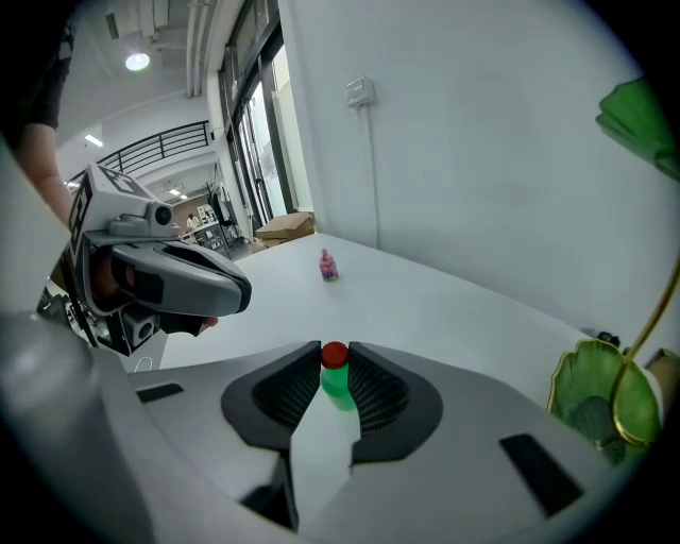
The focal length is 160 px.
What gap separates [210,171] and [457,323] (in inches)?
247.03

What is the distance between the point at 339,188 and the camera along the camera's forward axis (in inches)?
24.79

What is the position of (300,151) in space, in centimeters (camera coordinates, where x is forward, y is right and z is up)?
(124.3, -32.4, 103.8)

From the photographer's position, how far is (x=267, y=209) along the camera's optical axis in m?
2.245

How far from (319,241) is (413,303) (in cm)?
47.7

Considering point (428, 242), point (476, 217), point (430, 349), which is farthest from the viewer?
point (428, 242)

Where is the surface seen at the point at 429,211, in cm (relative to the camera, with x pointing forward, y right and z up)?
(40.8, 26.9, 15.7)

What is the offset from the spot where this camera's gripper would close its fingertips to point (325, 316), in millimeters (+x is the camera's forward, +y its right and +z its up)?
(175, -12, -37)

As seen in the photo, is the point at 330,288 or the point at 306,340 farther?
the point at 330,288

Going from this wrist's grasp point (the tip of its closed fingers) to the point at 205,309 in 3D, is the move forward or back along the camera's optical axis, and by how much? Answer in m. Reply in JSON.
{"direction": "back", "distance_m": 0.019}

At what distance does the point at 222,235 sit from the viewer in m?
3.001

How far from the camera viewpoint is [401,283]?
0.325m

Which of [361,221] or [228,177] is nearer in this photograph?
[361,221]

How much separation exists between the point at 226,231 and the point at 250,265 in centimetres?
394.5

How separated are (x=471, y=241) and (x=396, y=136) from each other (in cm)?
36.0

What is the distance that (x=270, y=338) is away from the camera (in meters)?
0.251

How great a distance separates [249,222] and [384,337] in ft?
14.420

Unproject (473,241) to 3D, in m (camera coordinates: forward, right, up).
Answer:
(0.344, 0.362, 0.066)

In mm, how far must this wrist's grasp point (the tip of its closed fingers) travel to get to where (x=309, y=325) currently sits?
172

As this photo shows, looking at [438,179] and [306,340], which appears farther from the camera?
[438,179]

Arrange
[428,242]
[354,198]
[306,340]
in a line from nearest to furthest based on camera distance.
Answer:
[306,340], [428,242], [354,198]

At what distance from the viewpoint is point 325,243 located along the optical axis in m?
0.616

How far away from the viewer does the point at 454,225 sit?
0.370 m

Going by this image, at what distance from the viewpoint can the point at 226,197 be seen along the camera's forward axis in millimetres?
3244

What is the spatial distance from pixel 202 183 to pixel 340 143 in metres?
5.749

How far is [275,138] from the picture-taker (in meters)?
1.320

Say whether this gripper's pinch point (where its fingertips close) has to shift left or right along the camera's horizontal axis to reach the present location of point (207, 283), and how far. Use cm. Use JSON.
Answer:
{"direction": "left", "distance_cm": 7.4}
